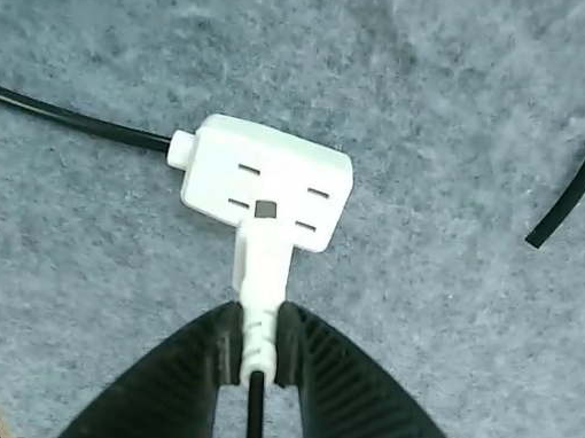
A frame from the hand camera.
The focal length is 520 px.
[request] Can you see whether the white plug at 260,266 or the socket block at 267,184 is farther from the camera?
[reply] The socket block.
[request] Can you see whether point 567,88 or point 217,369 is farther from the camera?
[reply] Point 567,88.
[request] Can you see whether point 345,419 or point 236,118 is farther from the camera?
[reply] Point 236,118.
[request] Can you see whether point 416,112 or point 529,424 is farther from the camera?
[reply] Point 529,424.
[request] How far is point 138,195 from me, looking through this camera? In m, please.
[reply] About 0.196 meters.
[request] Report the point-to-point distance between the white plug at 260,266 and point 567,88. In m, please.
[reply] About 0.117 meters.
